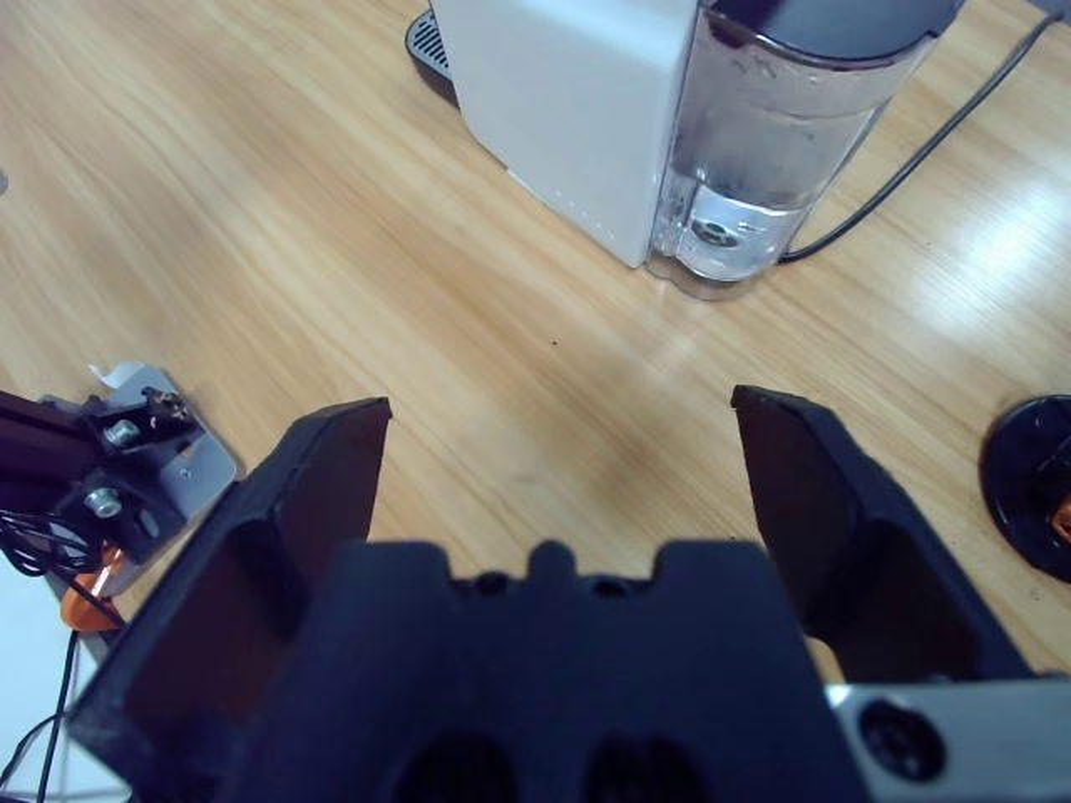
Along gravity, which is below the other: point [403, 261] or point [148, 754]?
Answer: point [403, 261]
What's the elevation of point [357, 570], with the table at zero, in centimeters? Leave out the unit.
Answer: 23.9
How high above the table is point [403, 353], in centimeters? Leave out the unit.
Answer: 0.0
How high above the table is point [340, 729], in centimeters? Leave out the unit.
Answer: 25.0
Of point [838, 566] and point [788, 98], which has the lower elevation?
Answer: point [788, 98]
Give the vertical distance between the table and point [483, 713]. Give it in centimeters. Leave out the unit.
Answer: 24.9
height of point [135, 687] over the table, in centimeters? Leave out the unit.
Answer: 24.2
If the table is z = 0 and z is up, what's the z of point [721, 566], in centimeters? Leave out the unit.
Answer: 23.8
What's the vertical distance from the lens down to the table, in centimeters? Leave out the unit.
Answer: 29.7
